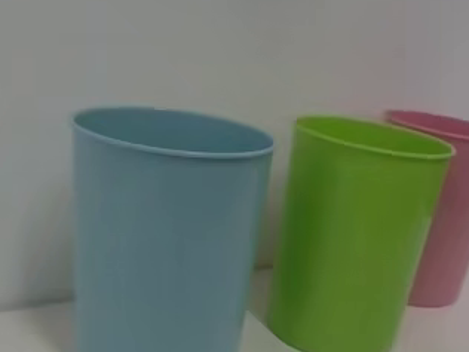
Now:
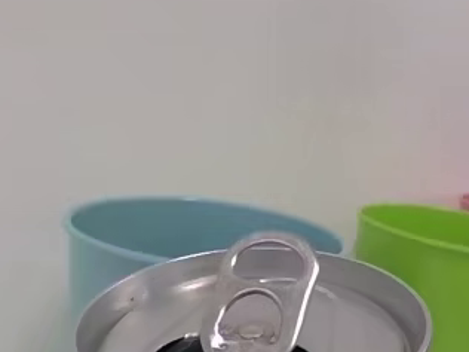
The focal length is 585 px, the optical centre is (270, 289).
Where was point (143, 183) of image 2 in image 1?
[124, 97]
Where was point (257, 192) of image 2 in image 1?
[216, 107]
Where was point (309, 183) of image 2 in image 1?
[259, 100]
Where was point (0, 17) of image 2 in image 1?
out of view
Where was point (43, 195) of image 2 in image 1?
[46, 105]
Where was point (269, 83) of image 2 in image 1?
[226, 15]
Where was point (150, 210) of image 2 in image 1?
[133, 117]
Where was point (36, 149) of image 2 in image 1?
[39, 67]
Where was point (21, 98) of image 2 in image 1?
[27, 25]
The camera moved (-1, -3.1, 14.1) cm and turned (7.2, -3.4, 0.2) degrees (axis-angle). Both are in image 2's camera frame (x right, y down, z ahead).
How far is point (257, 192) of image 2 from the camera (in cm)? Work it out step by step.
In image 1: (216, 107)
Lens distortion: small
Without the rotation = (216, 107) rotated by (-7.2, 3.4, -0.2) degrees = (252, 186)
Disparity in y = 186 − 192 = -6 px, too small to triangulate
Depth ≈ 52.2 cm
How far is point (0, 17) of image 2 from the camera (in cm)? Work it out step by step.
In image 1: out of view, so can't triangulate
Depth ≈ 37.9 cm
